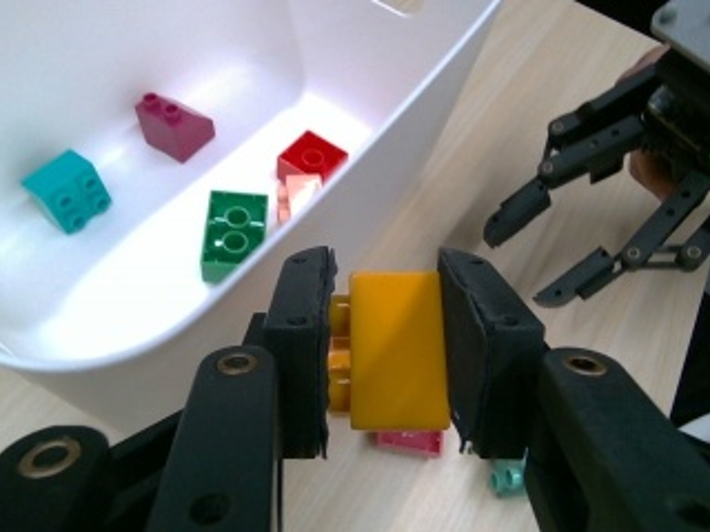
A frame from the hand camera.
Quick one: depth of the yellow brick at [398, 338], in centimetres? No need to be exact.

about 9 centimetres

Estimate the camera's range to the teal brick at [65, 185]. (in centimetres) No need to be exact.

about 25 centimetres

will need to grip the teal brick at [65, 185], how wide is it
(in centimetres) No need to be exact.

about 3 centimetres

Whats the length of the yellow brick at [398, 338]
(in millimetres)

about 28 millimetres

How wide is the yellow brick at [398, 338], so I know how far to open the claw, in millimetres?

about 16 millimetres

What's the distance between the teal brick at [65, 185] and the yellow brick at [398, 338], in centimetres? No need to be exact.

about 23 centimetres

